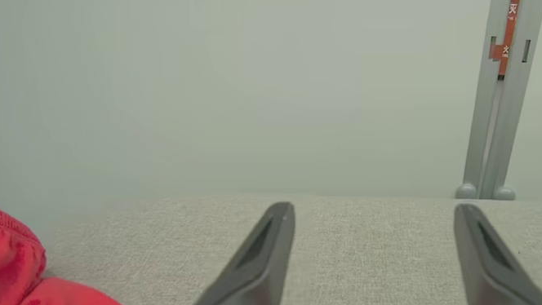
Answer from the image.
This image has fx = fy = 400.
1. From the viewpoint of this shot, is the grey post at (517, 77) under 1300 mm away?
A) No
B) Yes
B
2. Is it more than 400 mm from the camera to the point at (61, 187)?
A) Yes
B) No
A
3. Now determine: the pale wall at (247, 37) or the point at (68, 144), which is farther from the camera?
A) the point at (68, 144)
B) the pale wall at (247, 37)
A
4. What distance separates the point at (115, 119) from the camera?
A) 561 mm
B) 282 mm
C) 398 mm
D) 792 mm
D
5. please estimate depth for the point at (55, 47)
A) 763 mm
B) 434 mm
A
